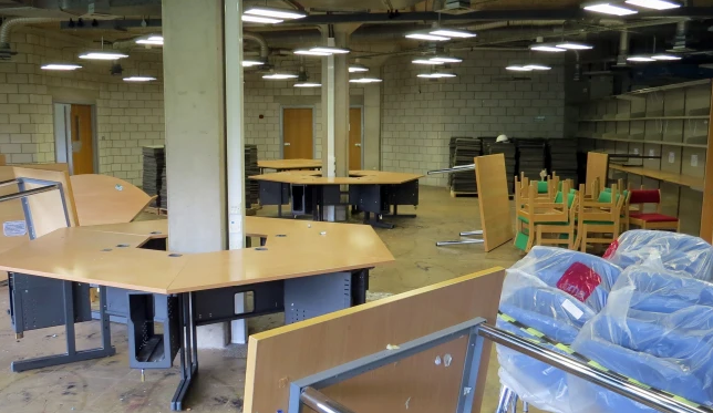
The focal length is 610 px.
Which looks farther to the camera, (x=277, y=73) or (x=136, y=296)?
(x=277, y=73)

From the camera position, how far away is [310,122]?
49.9ft

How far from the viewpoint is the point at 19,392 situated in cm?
358

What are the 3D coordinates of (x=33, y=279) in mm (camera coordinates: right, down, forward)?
(-2059, 467, 3787)

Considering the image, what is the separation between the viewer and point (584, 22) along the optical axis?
9614mm

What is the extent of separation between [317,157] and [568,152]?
19.0 ft

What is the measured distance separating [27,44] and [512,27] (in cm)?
868

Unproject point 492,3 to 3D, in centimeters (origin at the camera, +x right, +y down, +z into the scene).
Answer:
(219, -329, 998)

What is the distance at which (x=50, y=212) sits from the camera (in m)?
5.21

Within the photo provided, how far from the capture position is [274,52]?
1229cm

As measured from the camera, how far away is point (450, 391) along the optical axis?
1835 millimetres

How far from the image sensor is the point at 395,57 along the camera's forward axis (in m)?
14.6

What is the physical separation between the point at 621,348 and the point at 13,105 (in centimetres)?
1087

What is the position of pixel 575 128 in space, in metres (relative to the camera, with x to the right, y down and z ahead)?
(5.00, -1.78, 14.27)

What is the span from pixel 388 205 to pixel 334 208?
883mm

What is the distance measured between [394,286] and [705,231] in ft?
12.4

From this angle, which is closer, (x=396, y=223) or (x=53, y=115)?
(x=396, y=223)

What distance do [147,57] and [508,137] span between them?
27.2ft

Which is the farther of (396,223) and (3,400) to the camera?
(396,223)

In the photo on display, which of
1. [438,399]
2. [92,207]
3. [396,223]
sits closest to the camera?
[438,399]

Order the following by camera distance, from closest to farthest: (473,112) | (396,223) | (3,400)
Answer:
(3,400) < (396,223) < (473,112)

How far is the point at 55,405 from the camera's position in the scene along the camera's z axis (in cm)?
342

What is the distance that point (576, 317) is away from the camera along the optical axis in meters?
2.49
